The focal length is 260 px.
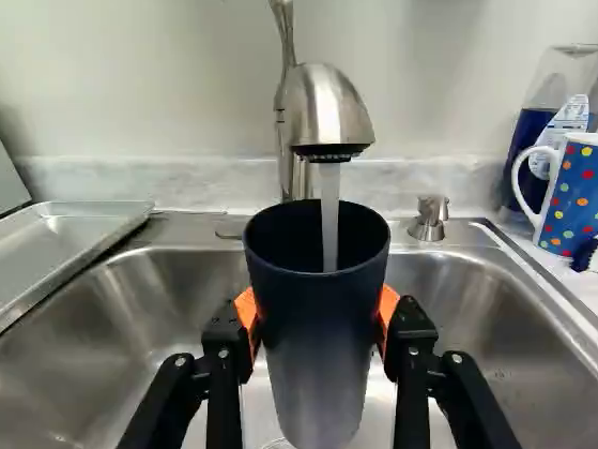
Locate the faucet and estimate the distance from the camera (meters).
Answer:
(327, 109), 0.139 meters

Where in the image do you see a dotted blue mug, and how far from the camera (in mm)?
(589,195), 269 mm

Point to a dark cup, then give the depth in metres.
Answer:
[315,344], 0.105 metres

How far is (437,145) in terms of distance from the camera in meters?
0.423

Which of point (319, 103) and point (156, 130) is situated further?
point (156, 130)

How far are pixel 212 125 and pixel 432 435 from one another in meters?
0.565

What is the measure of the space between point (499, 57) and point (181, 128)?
0.503m

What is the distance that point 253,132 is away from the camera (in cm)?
45.1

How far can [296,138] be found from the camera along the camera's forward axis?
14.3 cm

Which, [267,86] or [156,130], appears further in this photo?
[156,130]

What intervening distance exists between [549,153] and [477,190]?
0.404 feet

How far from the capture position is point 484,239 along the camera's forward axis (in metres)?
0.358

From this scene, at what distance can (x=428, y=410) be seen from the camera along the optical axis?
0.091m

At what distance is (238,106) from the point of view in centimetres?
43.5

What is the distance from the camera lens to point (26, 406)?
10.09 inches

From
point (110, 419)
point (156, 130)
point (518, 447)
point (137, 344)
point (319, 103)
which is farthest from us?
point (156, 130)

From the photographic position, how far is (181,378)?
0.112 meters

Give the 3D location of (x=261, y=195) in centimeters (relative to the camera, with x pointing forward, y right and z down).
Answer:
(46.9, -6.6, -5.1)

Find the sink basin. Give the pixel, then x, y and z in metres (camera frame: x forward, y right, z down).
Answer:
(499,328), at (0.291, 0.247, 0.128)

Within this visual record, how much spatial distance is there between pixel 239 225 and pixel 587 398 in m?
0.438

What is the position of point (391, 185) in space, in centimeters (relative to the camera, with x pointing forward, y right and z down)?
(43.6, 15.8, -6.6)

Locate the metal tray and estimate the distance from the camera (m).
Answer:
(71, 232), 0.442 m
